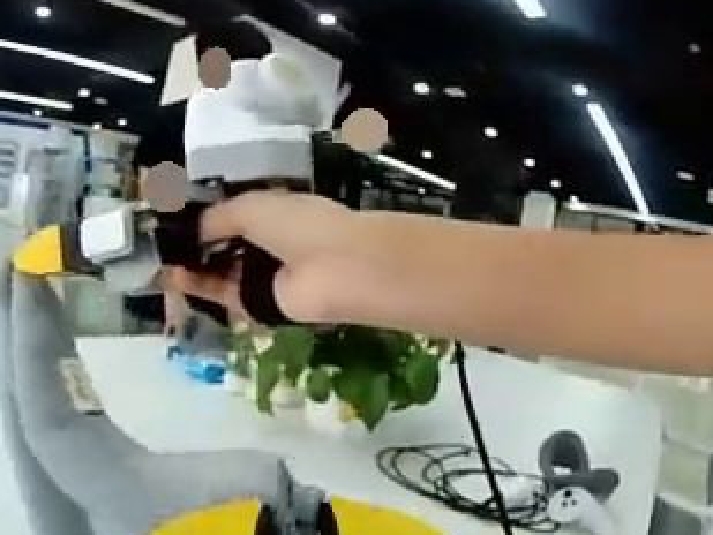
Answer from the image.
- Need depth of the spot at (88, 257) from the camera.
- It's 0.225 m away.
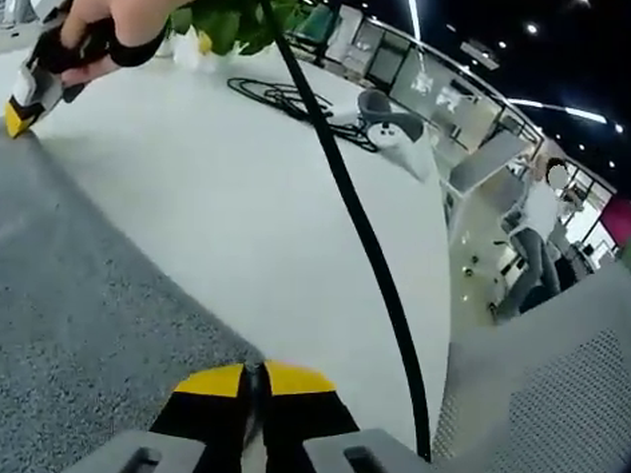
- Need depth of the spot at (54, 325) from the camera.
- It's 0.084 m away.
